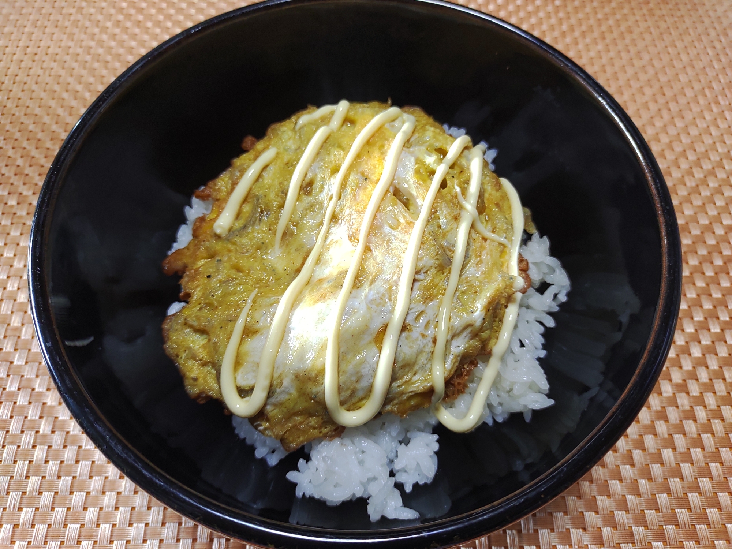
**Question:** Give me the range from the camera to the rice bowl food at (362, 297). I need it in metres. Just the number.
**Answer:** 0.138

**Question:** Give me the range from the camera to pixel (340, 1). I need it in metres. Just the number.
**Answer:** 0.165

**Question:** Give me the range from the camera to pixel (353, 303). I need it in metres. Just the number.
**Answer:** 0.137

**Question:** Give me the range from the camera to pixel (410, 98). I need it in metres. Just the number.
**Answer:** 0.188

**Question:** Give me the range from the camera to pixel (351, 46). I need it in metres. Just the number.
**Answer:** 0.177

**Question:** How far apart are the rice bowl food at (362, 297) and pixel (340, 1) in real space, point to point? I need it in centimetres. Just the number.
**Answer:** 9.8

